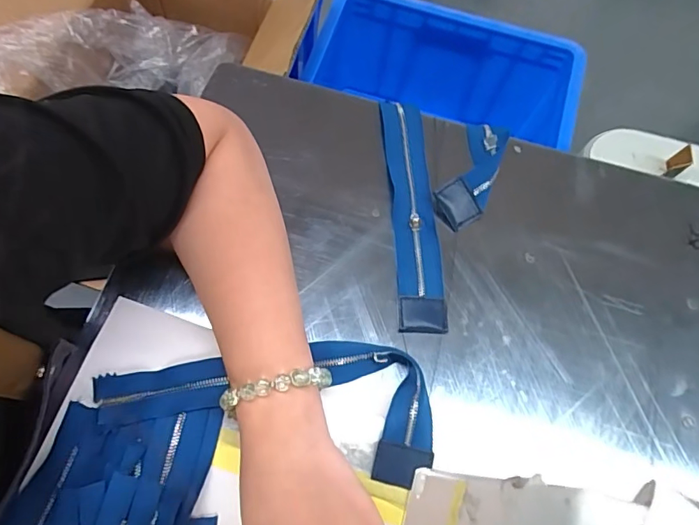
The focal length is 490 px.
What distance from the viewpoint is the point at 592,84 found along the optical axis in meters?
1.83

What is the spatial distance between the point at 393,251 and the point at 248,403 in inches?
6.13

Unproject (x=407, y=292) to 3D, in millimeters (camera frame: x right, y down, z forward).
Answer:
(41, 21, 353)

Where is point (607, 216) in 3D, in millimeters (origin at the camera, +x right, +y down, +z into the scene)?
(196, -35, 389)

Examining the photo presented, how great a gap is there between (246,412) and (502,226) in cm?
23.1

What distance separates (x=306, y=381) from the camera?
0.922 feet

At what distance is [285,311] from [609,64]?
1.92 metres

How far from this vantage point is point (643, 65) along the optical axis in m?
1.77

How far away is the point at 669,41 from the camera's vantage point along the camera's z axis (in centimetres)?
175.1

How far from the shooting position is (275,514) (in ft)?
0.82

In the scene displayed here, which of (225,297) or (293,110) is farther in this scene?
(293,110)

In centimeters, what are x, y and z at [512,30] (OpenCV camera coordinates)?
(22.7, -32.6, 70.4)

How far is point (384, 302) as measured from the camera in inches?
13.90

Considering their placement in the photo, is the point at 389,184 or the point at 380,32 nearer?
the point at 389,184

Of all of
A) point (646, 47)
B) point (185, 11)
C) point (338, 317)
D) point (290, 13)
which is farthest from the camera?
point (646, 47)

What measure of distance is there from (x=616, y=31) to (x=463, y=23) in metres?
1.38

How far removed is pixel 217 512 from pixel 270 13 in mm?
636

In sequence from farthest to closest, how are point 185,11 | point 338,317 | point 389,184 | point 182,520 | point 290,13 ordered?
1. point 185,11
2. point 290,13
3. point 389,184
4. point 338,317
5. point 182,520

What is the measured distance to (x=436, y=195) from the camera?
378 mm

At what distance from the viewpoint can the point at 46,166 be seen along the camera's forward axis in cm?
22.3

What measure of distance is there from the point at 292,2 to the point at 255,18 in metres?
0.10

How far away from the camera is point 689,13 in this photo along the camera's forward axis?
1.74 meters

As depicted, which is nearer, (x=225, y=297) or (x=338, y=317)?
(x=225, y=297)
